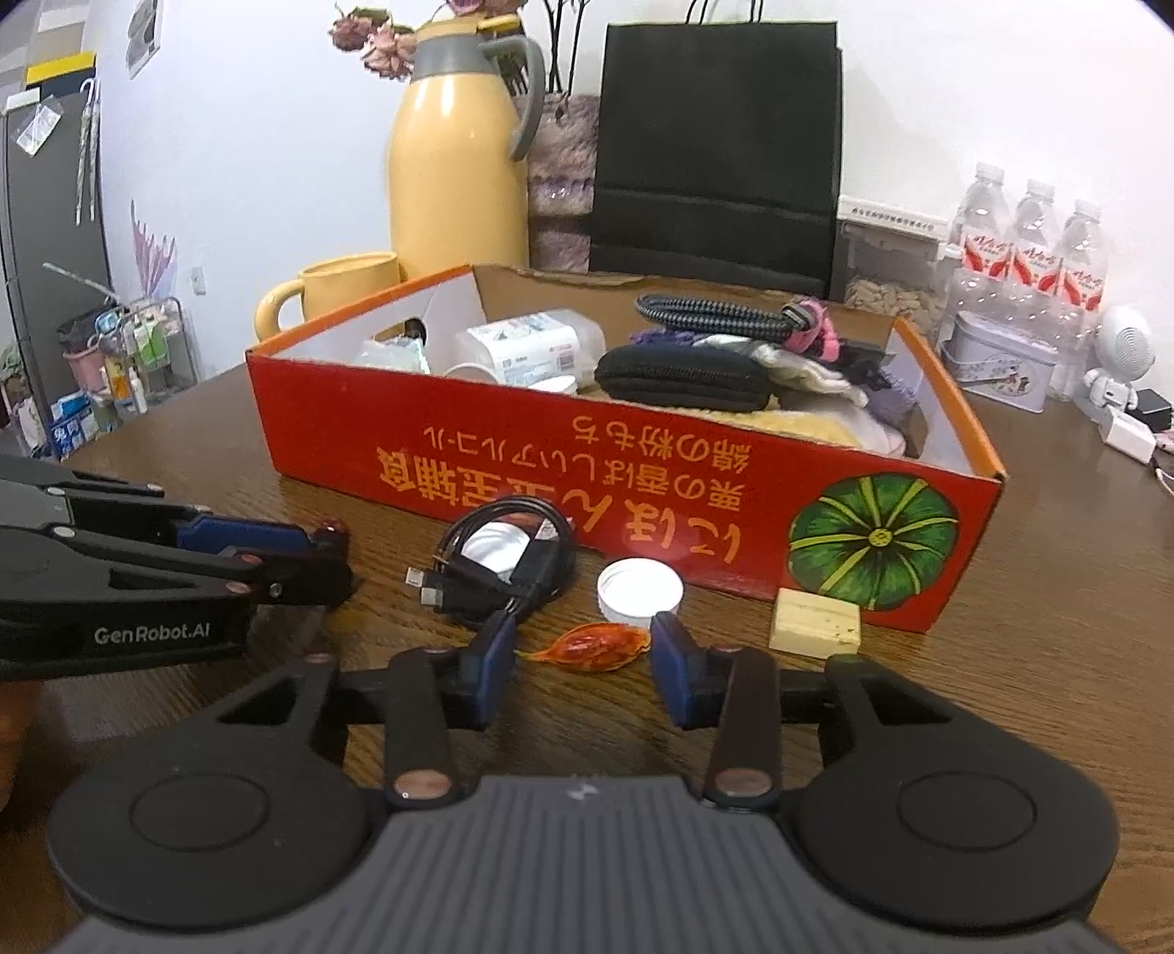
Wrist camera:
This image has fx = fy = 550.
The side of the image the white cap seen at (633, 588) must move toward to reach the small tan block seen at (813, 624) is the right.
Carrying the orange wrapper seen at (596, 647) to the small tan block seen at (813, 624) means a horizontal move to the right in the frame.
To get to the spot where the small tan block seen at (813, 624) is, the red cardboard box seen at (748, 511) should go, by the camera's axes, 24 millimeters to the right, 38 millimeters down and 5 millimeters back.
